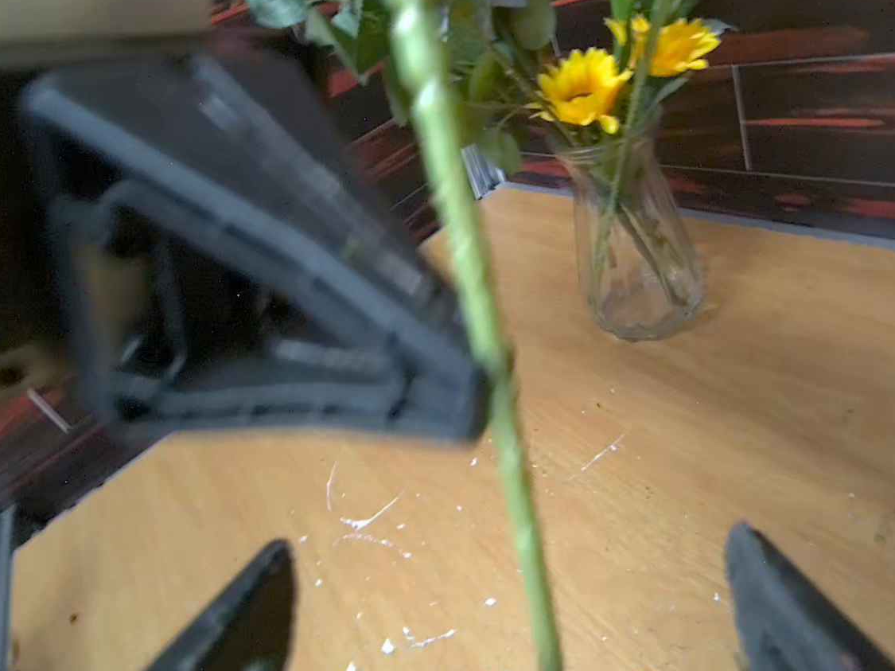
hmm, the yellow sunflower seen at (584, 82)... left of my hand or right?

right

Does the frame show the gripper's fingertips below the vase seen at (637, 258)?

yes

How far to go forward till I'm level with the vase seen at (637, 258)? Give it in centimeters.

~34 cm

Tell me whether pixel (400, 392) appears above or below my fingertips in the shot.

above

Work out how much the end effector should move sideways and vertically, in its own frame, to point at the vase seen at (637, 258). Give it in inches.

right by 4 in, down by 4 in

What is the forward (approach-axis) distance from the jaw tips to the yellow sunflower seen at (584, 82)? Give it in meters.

~0.35 m

